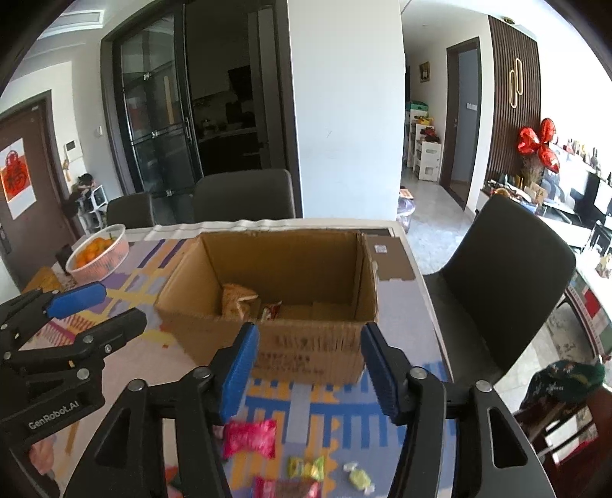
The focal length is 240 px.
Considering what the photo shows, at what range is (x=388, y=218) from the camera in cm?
144.7

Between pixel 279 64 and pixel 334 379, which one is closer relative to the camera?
pixel 334 379

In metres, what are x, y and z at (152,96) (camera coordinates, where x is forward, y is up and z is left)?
(1.117, 1.241, 1.162)

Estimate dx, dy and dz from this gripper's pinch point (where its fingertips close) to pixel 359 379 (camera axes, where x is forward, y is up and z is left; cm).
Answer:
(14.6, -11.3, -6.3)

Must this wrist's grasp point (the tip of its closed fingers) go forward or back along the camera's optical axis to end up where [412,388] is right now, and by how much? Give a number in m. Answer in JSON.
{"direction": "back", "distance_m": 0.060}

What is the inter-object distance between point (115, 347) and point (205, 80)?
404.7 cm

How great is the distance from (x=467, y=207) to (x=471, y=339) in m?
2.275

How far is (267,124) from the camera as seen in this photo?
1.344 metres

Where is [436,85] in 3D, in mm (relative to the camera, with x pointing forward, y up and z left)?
(2400, 2690, -1909)

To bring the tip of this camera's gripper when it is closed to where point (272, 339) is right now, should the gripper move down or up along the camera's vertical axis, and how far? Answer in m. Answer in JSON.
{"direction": "down", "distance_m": 0.034}

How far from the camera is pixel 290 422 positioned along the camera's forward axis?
25.0 centimetres

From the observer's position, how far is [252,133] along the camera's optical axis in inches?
115.71

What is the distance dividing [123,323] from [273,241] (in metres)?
0.233

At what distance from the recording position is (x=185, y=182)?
1.575 metres

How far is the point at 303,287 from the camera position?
0.370 m

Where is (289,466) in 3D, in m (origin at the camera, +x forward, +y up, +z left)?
(0.199, -0.234, 0.023)

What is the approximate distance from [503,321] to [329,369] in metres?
0.549

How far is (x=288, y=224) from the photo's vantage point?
2.121 feet

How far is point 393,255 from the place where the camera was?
0.509 metres

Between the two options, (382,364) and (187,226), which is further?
(187,226)

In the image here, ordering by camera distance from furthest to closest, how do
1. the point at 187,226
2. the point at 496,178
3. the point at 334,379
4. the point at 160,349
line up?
1. the point at 496,178
2. the point at 187,226
3. the point at 160,349
4. the point at 334,379

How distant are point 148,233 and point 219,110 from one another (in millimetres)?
3423

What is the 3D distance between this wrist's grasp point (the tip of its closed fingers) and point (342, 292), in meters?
0.246

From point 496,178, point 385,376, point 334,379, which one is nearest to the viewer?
point 385,376

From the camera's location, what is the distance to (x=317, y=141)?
3.923ft

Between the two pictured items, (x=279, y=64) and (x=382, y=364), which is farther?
(x=279, y=64)

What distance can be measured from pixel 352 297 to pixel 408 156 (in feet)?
13.022
